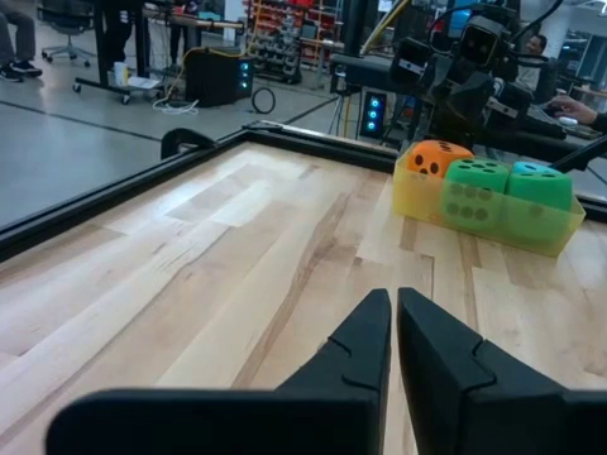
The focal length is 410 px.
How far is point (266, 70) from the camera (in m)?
5.167
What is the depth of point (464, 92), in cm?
49.8
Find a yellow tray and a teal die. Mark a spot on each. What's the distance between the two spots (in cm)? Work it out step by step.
Yellow tray: at (526, 225), depth ~ 52.9 cm
Teal die: at (476, 177), depth ~ 53.5 cm
Offset across the image ~ 9.0 cm
Depth offset = 53.5 - 52.9 = 0.6 cm
Total distance = sqrt(offset across the image**2 + depth offset**2) = sqrt(9.0**2 + 0.6**2) = 9.0 cm
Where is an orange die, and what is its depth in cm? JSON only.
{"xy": [431, 157], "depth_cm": 62.0}
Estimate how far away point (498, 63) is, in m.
0.546
